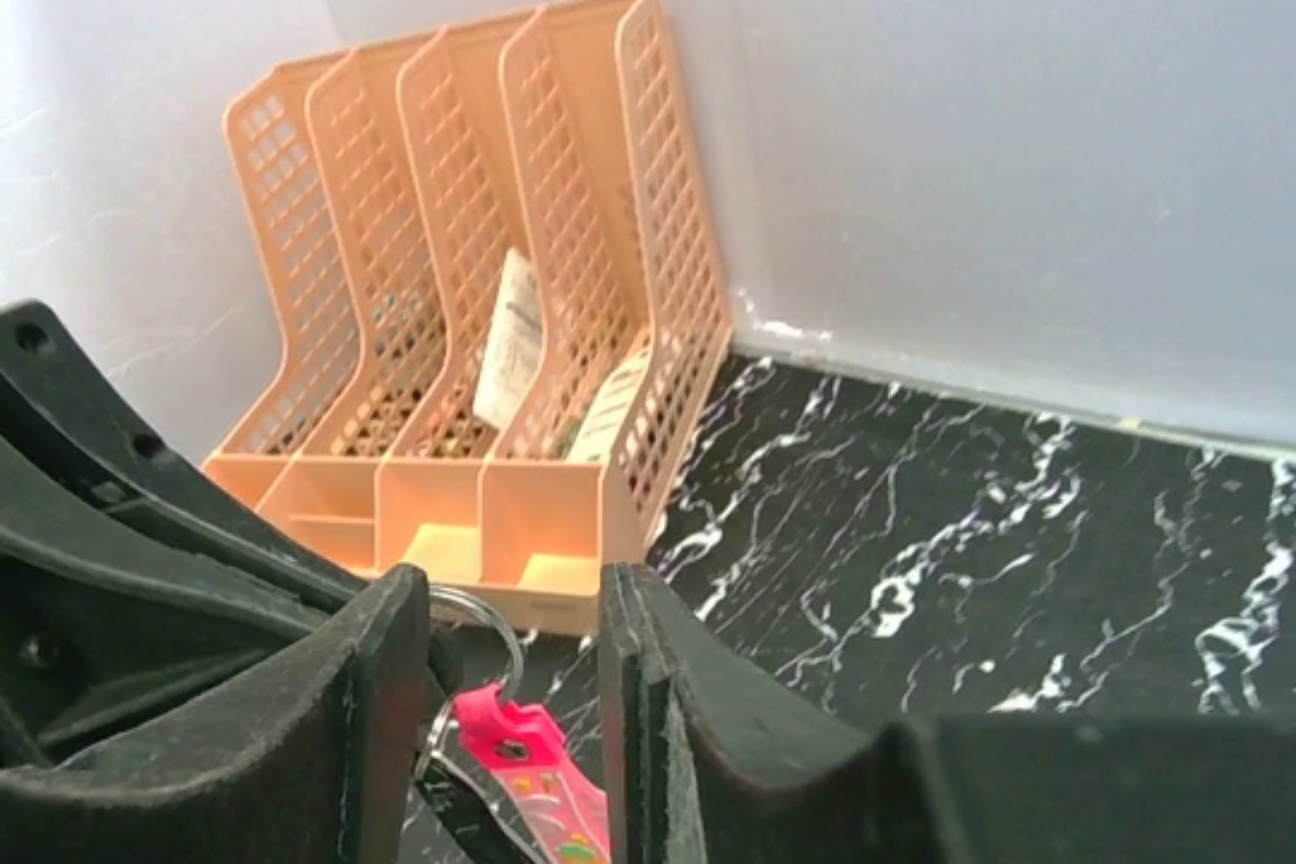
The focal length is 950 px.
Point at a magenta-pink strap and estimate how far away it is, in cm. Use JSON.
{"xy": [558, 812], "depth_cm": 19.3}
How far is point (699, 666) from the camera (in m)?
0.097
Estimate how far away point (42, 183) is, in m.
0.699
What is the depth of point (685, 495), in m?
0.647
